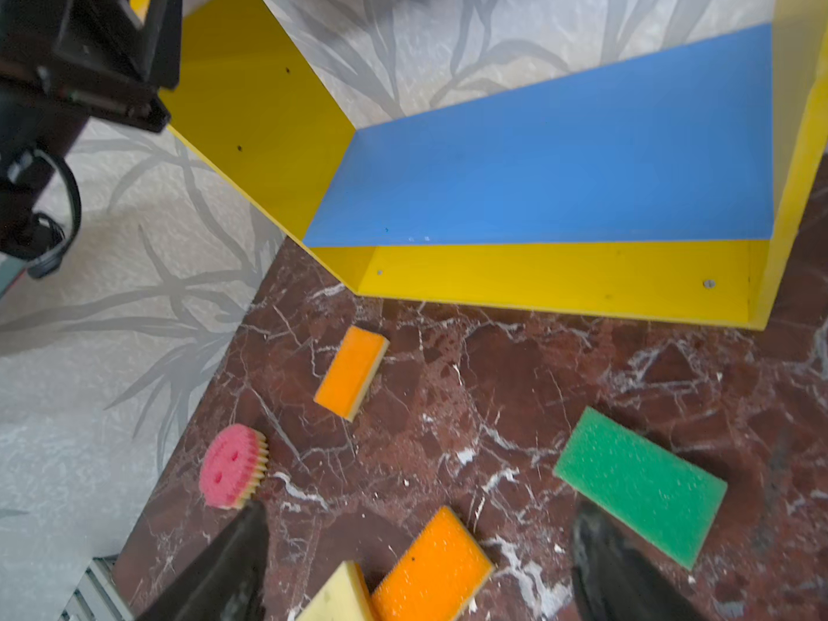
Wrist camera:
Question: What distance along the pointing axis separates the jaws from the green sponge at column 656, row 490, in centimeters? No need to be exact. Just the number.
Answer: 16

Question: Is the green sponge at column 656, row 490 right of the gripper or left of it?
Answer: right

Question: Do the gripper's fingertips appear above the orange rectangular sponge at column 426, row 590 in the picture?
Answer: yes

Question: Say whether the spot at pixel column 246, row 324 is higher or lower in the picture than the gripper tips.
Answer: higher

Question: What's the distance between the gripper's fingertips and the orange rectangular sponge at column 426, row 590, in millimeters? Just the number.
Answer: 353

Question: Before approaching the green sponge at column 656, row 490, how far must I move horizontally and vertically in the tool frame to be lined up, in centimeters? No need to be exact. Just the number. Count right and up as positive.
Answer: (20, -19)

